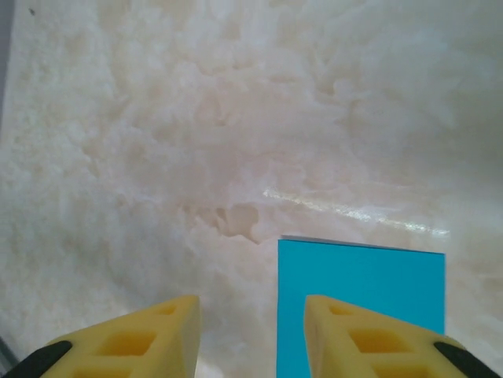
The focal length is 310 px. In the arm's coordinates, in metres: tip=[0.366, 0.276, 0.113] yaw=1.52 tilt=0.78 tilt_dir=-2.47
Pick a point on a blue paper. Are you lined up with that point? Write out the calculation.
Blue paper: pixel (398, 283)
Where the gripper would land, going straight down: (350, 267)
Gap right in the image ≈ 0.025 m
Gap up in the image ≈ -0.008 m
Image right, in the arm's axes = (cos(yaw), sin(yaw)) = (cos(1.52), sin(1.52)) = (0.051, 0.999)
Image up, in the arm's axes = (-sin(yaw), cos(yaw)) = (-0.999, 0.051)
Move = gap right × image right + gap up × image up = 0.025 × (0.051, 0.999) + (-0.008) × (-0.999, 0.051) = (0.009, 0.025) m
Goal = tip + move = (0.366, 0.276) + (0.009, 0.025) = (0.375, 0.301) m
Distance to move = √(0.009² + 0.025²) = 0.027 m
Lined up (within 0.02 m)? 0.027 ≥ 0.02, so no
